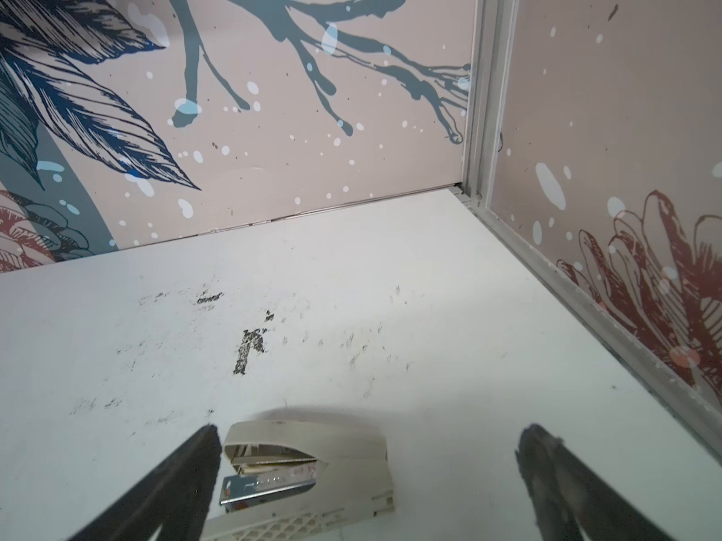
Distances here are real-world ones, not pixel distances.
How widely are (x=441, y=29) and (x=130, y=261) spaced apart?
49.9cm

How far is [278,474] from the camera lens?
175mm

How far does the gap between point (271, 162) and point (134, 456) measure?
36.1 centimetres

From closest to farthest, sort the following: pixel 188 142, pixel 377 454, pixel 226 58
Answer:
pixel 377 454, pixel 226 58, pixel 188 142

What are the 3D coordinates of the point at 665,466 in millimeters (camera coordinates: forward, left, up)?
(171, -177, -107)

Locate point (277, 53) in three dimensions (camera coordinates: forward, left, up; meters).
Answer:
(0.384, 0.105, 0.258)

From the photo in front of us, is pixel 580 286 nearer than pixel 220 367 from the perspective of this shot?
No

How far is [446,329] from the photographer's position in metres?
0.264

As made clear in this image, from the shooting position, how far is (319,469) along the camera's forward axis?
17.0cm

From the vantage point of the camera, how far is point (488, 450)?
0.189 meters

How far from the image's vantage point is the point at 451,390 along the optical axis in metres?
0.222

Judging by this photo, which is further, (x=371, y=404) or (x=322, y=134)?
(x=322, y=134)

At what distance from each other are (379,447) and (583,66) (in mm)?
359

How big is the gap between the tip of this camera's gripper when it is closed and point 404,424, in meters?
0.126

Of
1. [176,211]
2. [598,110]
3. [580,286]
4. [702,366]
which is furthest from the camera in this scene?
[176,211]

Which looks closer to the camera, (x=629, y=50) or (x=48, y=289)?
(x=629, y=50)

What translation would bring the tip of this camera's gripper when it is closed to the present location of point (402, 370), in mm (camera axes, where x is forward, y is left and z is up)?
(145, -31, -25)

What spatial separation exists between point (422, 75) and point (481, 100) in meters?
0.092

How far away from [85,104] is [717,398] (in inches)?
27.42

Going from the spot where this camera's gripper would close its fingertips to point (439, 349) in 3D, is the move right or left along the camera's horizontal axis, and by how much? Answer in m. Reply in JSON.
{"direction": "right", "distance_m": 0.063}

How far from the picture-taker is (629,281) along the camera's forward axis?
281 millimetres

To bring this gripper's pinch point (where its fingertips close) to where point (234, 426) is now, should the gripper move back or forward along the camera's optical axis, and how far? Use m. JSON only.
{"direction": "forward", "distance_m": 0.099}

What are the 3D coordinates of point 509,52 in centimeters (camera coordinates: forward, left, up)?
(37.9, -19.2, 26.2)

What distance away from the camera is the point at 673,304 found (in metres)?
0.245

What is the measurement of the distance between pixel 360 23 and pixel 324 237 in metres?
0.256

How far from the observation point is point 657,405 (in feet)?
0.643

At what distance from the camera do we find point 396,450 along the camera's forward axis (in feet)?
0.643
